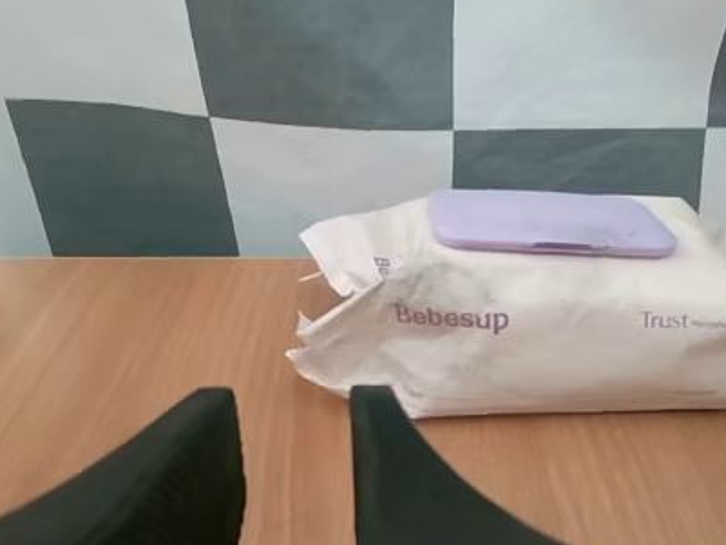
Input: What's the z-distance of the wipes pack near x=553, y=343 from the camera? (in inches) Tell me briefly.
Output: The depth is 11.6 inches.
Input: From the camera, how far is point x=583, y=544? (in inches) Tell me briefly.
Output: 10.3 inches, roughly.
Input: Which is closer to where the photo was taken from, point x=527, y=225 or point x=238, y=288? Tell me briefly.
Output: Point x=527, y=225 is closer to the camera.
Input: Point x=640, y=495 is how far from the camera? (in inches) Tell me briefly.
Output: Looks like 11.1 inches.
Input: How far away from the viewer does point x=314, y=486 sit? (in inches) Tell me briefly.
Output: Roughly 11.6 inches from the viewpoint.
